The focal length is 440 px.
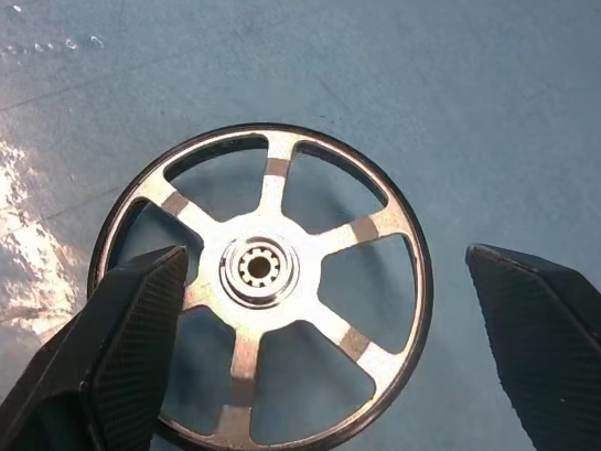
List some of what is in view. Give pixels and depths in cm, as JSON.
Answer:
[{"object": "spoked rotor", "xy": [260, 291], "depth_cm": 10.2}]

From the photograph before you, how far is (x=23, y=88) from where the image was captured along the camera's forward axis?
0.426 feet

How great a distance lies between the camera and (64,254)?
12.0 cm

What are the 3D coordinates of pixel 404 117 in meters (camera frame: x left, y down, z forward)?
(-0.044, -0.046, 0.186)

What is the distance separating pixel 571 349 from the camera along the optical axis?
69 millimetres

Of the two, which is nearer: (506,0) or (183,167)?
(183,167)

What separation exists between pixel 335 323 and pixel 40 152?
101 millimetres

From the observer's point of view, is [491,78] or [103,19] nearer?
[103,19]

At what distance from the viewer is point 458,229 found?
0.175 metres

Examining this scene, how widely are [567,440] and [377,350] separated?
0.041 m

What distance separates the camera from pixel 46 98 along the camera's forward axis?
13.2 centimetres

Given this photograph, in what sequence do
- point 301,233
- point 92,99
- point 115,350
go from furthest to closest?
point 92,99 → point 301,233 → point 115,350

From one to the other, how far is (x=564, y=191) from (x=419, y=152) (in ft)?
0.258

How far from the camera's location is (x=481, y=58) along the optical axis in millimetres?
217

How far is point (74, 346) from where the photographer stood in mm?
62

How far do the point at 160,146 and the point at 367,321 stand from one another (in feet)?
0.297

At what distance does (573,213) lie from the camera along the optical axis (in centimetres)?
20.4

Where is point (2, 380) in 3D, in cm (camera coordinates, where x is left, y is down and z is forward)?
(7.6, 4.0, 10.8)
